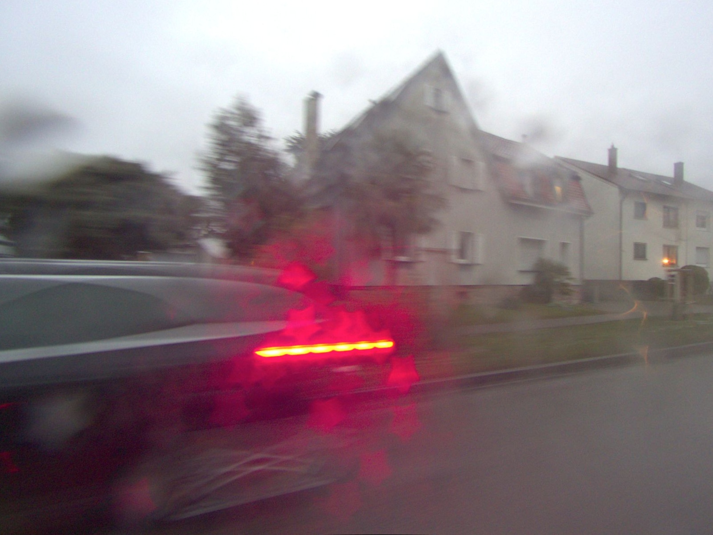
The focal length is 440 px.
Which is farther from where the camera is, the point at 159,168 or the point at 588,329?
the point at 159,168

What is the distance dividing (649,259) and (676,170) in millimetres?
20439

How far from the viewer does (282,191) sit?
1445cm

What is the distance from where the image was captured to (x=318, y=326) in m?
3.15

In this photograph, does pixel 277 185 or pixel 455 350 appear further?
pixel 277 185

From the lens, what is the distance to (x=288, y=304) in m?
3.25

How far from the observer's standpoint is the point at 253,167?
546 inches

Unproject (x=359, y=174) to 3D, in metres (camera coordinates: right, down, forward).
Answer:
(0.10, -2.73, 13.44)

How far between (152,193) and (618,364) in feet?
34.9

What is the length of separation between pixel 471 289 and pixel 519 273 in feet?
10.2

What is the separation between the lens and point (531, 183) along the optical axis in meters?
20.3

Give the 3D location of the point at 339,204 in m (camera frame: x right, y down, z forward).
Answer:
(-0.57, -2.07, 15.09)

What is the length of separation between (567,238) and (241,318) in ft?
71.9

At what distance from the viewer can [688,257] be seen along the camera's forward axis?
32.5 meters

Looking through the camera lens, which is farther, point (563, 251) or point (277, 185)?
point (563, 251)

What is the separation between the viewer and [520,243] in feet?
65.2

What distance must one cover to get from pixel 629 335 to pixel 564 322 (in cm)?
252

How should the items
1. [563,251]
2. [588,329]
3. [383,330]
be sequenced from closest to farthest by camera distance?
[383,330], [588,329], [563,251]

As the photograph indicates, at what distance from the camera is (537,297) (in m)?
19.4

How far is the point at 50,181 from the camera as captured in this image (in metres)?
9.18

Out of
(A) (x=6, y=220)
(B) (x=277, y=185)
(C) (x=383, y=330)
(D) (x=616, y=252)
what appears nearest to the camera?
(C) (x=383, y=330)

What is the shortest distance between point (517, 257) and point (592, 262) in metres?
14.6

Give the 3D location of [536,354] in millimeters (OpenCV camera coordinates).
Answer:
(3149, 1461, 7477)
